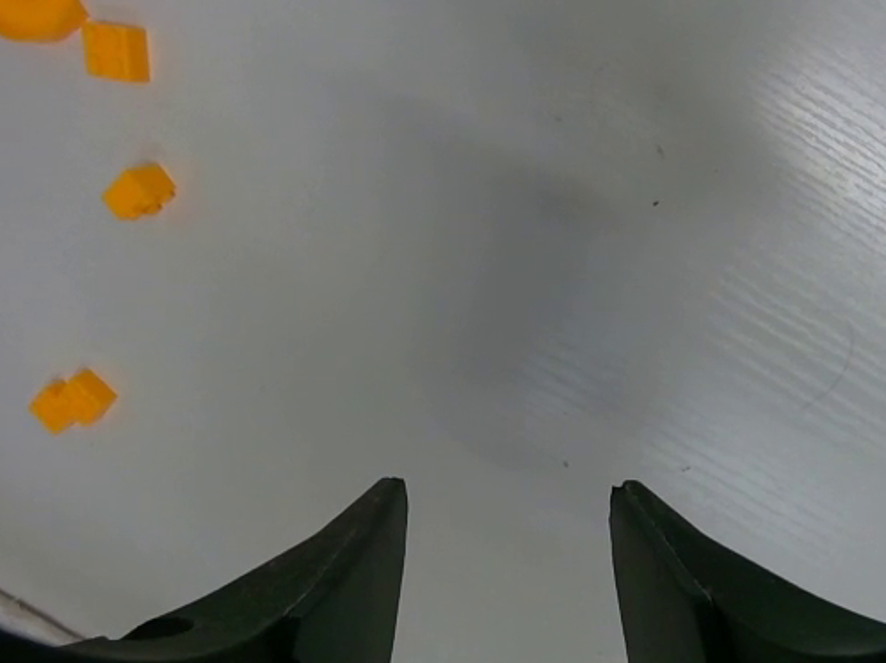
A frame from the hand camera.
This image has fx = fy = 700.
1. The gripper won't move. Which way, right or left in this image, does the curved orange lego at (38, 9) have to travel to get in line with it?
right
2. From the small block at (89, 397), is the gripper toward the right or left edge of the image?
right
3. From the small orange brick at (112, 47), in which camera directions and by how much does the curved orange lego at (38, 9) lie? Left/right, up/down, forward/back please. Answer in cm.
left by 2.6 cm, up by 1.4 cm and forward by 0.4 cm
